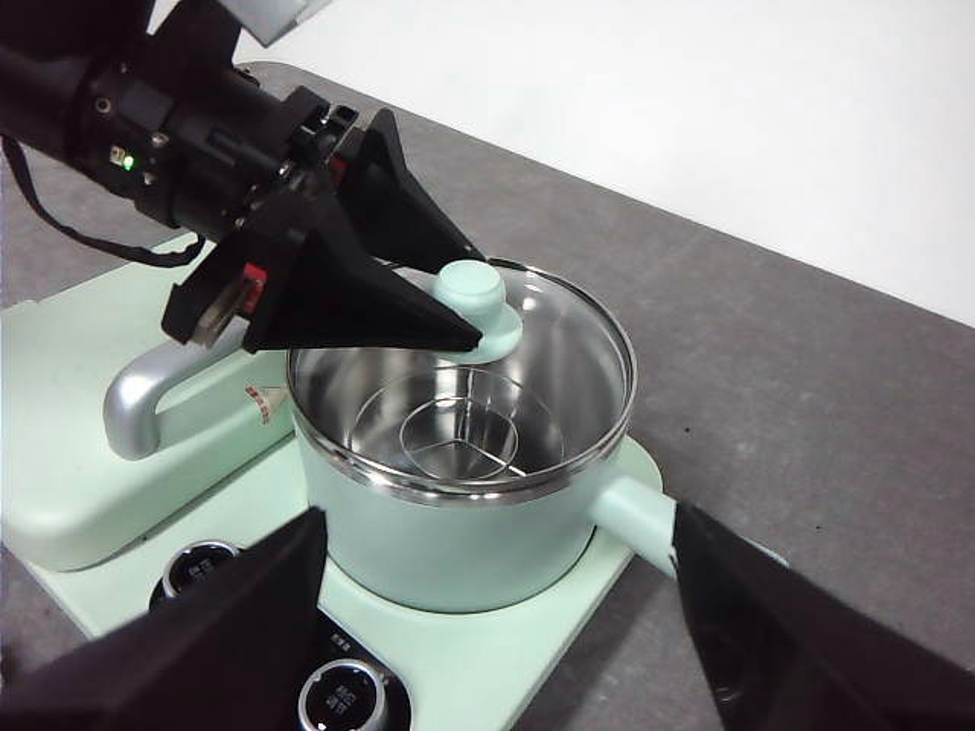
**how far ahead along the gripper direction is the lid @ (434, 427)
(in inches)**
The remaining forward travel before the fingers are even with the lid @ (434, 427) is 8.7 in.

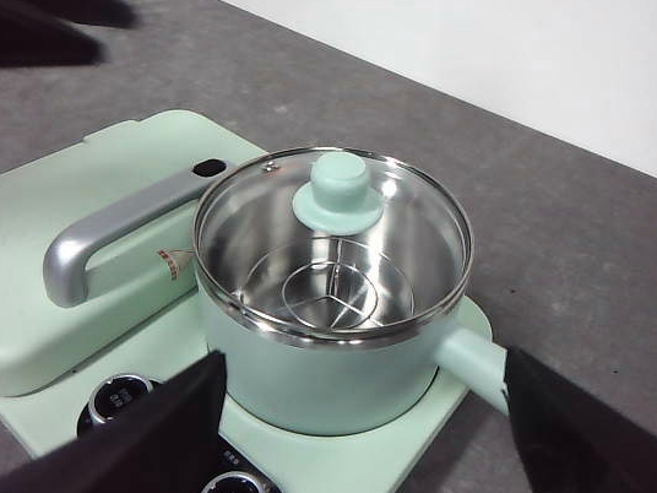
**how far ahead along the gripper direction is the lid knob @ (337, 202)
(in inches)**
The remaining forward travel before the fingers are even with the lid knob @ (337, 202) is 6.5 in.

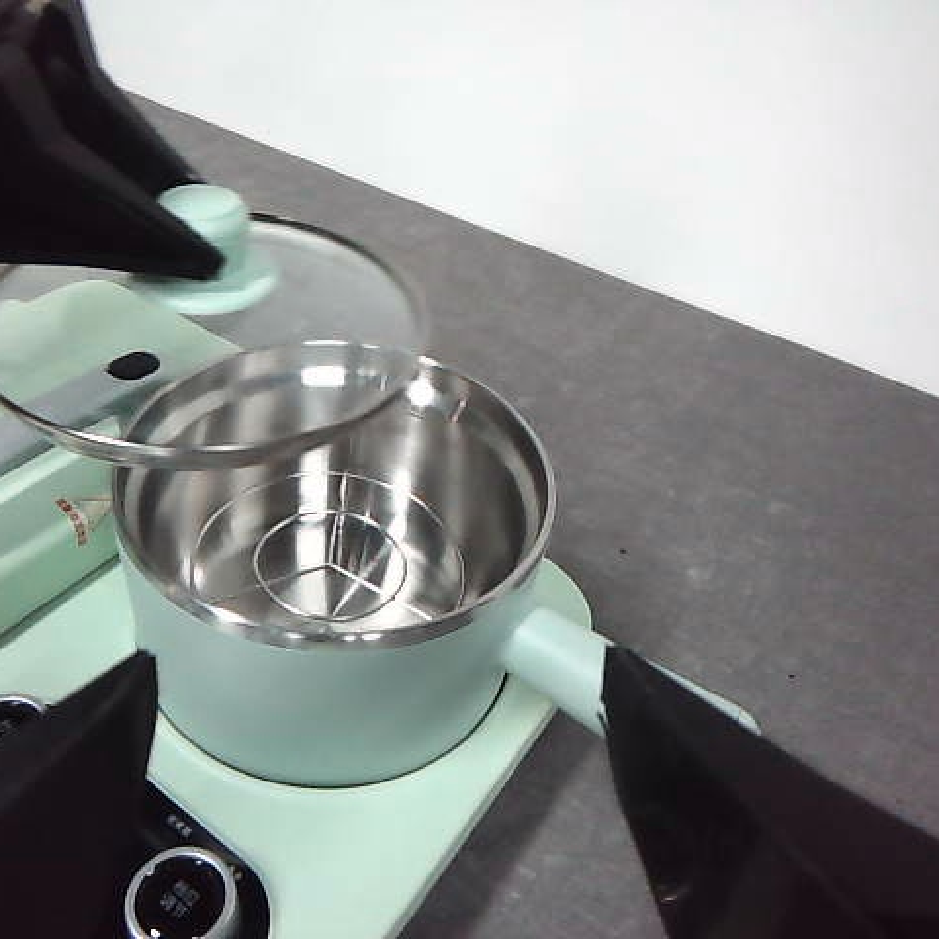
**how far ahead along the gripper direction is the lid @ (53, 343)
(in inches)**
The remaining forward travel before the fingers are even with the lid @ (53, 343) is 13.2 in.

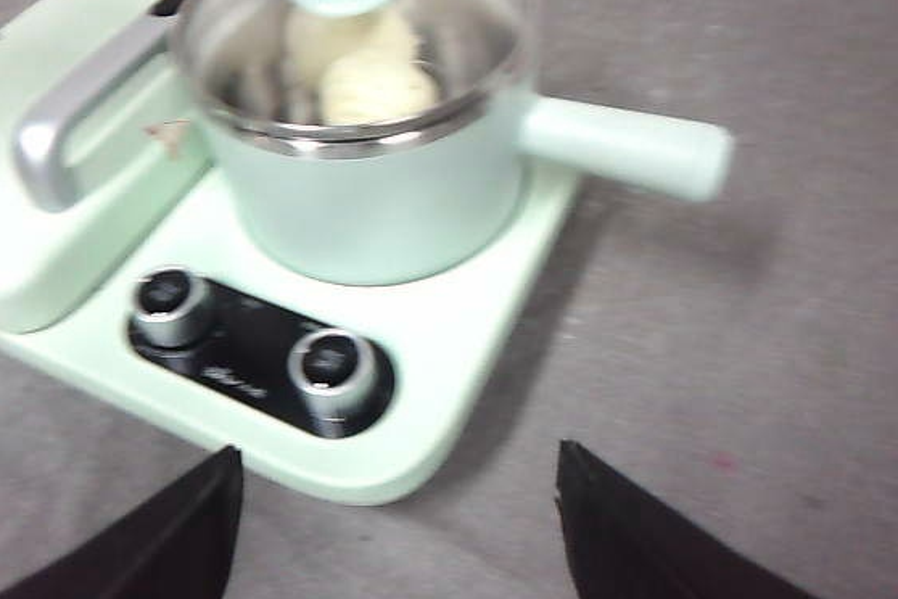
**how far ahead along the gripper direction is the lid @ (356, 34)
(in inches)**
The remaining forward travel before the fingers are even with the lid @ (356, 34) is 10.3 in.

